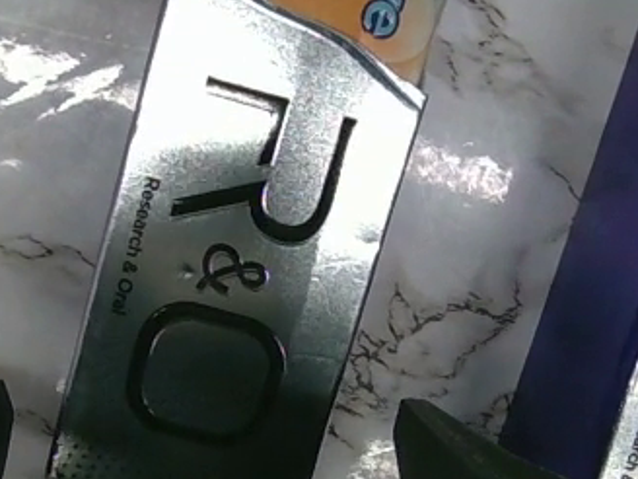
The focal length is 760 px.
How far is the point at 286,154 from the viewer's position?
5.09 inches

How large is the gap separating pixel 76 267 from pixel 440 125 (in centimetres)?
8.6

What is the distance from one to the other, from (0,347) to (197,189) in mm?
69

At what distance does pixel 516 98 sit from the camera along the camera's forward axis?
180 mm

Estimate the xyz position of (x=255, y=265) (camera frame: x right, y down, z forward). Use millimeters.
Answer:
(-11, 5, 129)

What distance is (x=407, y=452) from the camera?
14.2 cm

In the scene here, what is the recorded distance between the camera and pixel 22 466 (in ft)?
0.54

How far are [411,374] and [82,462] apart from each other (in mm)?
83

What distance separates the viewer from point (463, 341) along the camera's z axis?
182mm

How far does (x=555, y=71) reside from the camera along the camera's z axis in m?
0.18

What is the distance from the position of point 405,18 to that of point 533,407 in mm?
91

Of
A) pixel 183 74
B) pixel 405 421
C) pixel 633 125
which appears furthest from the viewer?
pixel 633 125

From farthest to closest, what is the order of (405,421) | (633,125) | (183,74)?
1. (633,125)
2. (405,421)
3. (183,74)

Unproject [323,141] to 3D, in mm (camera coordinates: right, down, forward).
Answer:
(0, -16, 130)

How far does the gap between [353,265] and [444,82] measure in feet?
0.20

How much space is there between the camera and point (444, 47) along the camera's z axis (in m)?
0.18

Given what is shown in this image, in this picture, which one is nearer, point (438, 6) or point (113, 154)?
point (438, 6)

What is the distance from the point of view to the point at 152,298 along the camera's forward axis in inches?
4.97

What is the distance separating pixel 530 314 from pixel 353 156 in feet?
0.25

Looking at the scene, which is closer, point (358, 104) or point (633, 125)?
point (358, 104)

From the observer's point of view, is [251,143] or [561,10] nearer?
[251,143]

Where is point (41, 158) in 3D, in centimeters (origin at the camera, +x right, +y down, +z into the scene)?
(-6.0, -1.7, 16.0)

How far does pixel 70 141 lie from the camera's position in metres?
0.16
